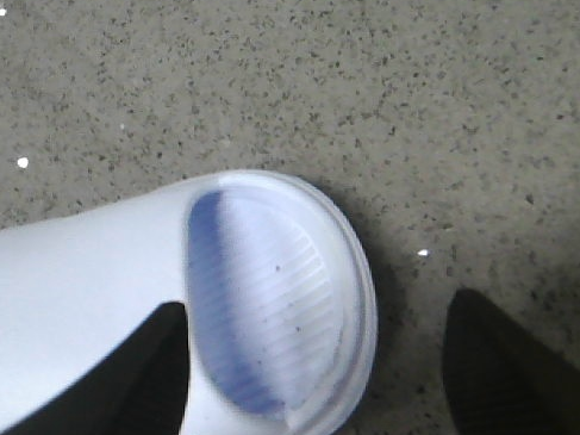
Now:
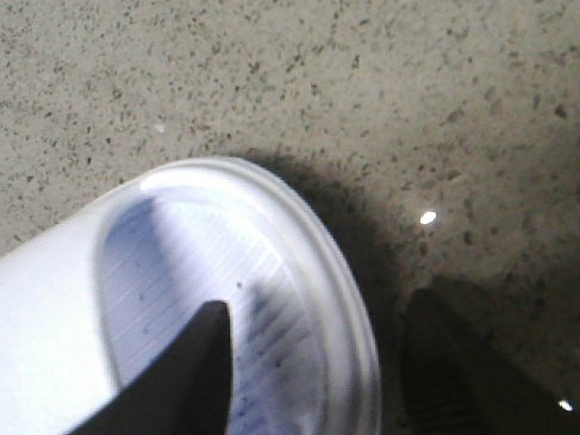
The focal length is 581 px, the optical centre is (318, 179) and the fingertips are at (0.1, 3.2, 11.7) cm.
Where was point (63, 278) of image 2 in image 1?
[158, 228]
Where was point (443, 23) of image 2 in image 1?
[461, 119]
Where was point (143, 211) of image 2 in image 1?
[210, 200]
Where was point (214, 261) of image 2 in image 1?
[261, 247]
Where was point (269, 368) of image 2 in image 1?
[290, 331]
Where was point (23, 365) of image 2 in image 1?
[120, 282]
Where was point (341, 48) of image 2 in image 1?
[383, 119]
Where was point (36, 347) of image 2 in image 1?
[132, 271]
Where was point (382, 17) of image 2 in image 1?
[418, 104]
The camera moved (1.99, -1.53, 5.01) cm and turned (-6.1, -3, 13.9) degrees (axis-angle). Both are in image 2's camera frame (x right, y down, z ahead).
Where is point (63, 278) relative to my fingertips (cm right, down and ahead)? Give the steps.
In image 1: (158, 228)
Lens distortion: small
With the camera's turn undone = (158, 228) rotated by (6.1, 3, -13.9) degrees = (200, 199)
Disparity in x = 200 - 63 = 137 px
Pixels from centre = 200 - 318 = -118 px
Depth = (focal length * move right - pixels from centre * move ahead) / disparity = (581 * 1.99 - (-118) * 5.01) / 137 = (1156.19 - (-591.18)) / 137 = 1747.37 / 137 = 12.8 cm
Right of the camera = (x - centre x) * depth / focal length = (63 - 318) * 12.8 / 581 = -5.6 cm
Down from the camera = (y - centre y) * depth / focal length = (278 - 179) * 12.8 / 581 = 2.2 cm
Offset = (right, down, depth) - fingertips = (-5.6, 2.2, 12.8) - (0.1, 3.2, 11.7) = (-5.7, -1.0, 1.1) cm
Is that point where the fingertips would close? no
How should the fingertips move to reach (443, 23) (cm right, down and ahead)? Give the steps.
In image 1: (461, 119)
Lens distortion: small
With the camera's turn undone = (461, 119) rotated by (6.1, 3, -13.9) degrees = (470, 17)
Disparity in x = 470 - 443 = 27 px
Pixels from centre = 470 - 318 = 152 px
Depth = (focal length * move right - pixels from centre * move ahead) / disparity = (581 * 1.99 - 152 * 5.01) / 27 = (1156.19 - 761.52) / 27 = 394.67 / 27 = 14.6 cm
Right of the camera = (x - centre x) * depth / focal length = (443 - 318) * 14.6 / 581 = 3.1 cm
Down from the camera = (y - centre y) * depth / focal length = (23 - 179) * 14.6 / 581 = -3.9 cm
Offset = (right, down, depth) - fingertips = (3.1, -3.9, 14.6) - (0.1, 3.2, 11.7) = (3.0, -7.1, 2.9) cm
Is that point where the fingertips would close? no
